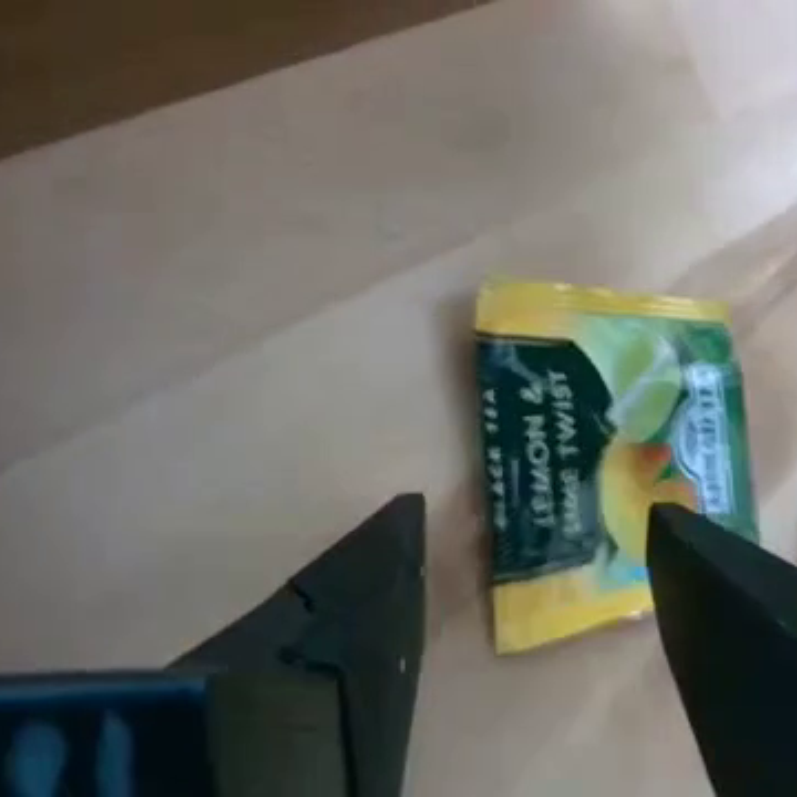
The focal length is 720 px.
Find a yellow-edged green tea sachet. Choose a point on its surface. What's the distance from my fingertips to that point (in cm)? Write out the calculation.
Where the fingertips would meet: pixel (548, 530), depth ~ 11.0 cm
Yellow-edged green tea sachet: pixel (612, 373), depth ~ 14.4 cm
Forward = object depth - fingertip depth = 14.4 - 11.0 = 3.4 cm
Right of the fingertips ~ 1.6 cm
Down from the fingertips ~ -2.6 cm
Straight-line distance = sqrt(forward**2 + right**2 + down**2) = sqrt(3.4**2 + 1.6**2 + (-2.6)**2) = 4.6 cm
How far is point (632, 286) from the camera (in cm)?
15.6
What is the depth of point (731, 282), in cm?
18.0
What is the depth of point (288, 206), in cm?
11.0
